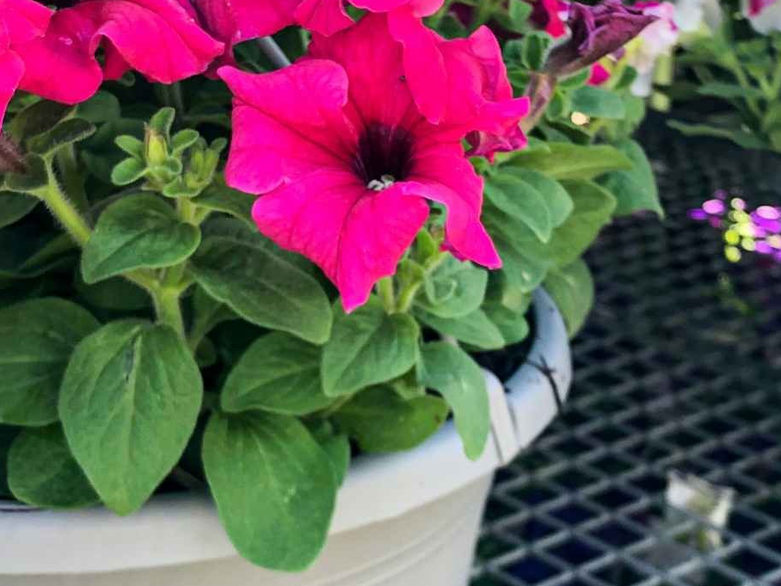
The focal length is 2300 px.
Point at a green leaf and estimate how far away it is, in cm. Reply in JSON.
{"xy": [131, 410], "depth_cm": 62.5}
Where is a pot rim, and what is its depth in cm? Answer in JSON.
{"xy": [153, 522], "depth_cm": 63.1}
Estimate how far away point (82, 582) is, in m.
0.641
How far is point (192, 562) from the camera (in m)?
0.642
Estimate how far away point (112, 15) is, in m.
0.562
